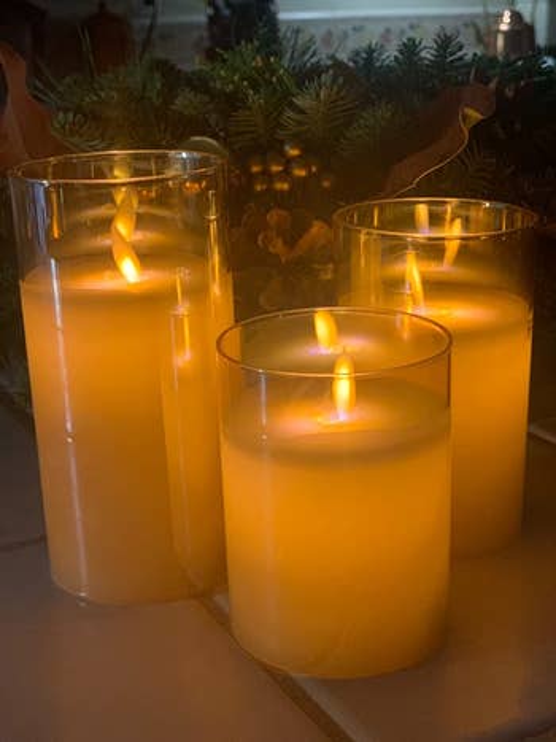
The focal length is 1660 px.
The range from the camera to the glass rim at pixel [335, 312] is 55.7 centimetres.
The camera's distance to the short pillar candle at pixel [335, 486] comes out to 51.3 centimetres.
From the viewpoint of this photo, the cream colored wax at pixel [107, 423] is 56.2 centimetres away.
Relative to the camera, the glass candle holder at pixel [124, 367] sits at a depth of 55.7 centimetres.
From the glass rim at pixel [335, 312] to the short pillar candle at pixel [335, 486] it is 7.1 centimetres.
